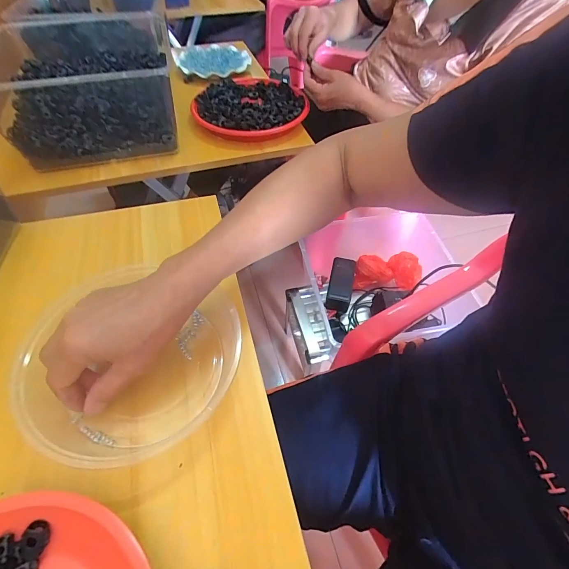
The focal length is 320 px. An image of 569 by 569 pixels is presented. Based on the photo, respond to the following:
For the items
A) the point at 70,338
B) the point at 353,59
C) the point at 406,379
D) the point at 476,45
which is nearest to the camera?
the point at 70,338

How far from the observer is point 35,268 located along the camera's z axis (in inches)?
15.03

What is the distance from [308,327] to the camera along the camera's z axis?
727mm

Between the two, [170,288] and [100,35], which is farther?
[100,35]

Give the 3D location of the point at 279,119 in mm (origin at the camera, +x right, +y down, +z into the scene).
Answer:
(-10, -321, 630)

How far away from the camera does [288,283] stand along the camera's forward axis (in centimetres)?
94.6

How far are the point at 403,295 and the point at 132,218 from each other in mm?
522

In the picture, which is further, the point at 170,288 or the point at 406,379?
the point at 406,379

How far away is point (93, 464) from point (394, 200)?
1.099 feet

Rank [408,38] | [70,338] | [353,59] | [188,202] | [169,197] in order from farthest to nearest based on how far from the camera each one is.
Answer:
[353,59]
[169,197]
[408,38]
[188,202]
[70,338]

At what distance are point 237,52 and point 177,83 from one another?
0.721 feet

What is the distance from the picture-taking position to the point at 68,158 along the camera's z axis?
0.562m

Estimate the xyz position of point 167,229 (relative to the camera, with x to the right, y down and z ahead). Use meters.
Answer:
(-0.155, -0.073, 0.433)

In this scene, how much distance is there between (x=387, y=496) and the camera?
383 millimetres

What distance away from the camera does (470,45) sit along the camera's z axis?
57.0cm

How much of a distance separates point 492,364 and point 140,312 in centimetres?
30.2

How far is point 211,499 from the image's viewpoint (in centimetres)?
25.9

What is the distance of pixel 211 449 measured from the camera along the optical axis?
0.916 feet

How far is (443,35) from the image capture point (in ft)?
1.968

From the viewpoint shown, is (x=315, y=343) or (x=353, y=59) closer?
(x=315, y=343)

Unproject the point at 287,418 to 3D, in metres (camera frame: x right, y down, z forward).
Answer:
(0.003, 0.167, 0.403)

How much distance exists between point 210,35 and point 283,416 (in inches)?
71.95
